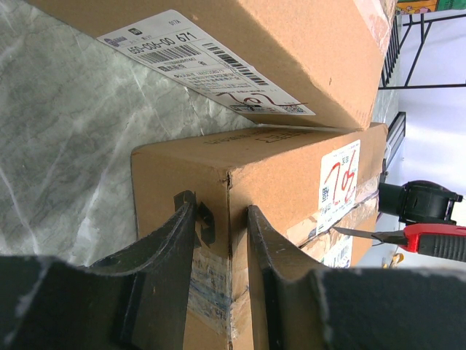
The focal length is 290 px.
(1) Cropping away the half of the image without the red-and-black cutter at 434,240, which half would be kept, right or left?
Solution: right
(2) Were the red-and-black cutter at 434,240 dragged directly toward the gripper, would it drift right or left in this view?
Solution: left
